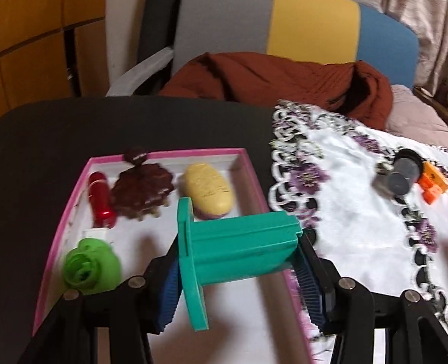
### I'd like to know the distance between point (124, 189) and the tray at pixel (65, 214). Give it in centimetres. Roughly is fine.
They're about 7 centimetres apart.

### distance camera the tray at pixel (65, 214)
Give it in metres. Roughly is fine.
Its depth is about 0.19 metres.

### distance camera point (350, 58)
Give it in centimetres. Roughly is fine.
Its depth is about 77 centimetres.

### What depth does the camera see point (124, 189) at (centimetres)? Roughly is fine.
Maybe 21 centimetres.

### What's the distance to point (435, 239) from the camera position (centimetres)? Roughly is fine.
21 centimetres from the camera.

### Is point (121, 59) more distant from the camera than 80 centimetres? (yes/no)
yes

